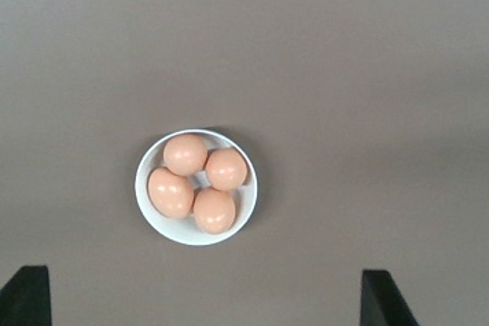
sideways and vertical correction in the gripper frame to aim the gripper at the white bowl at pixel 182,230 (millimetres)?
49 millimetres left; 125 millimetres down
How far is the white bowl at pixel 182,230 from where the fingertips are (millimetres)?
381 millimetres
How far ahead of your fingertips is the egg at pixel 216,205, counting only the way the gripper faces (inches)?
13.5 inches
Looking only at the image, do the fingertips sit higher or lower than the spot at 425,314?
higher
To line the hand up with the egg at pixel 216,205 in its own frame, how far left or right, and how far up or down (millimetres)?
14 millimetres left; 95 millimetres down
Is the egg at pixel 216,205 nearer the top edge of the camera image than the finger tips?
yes
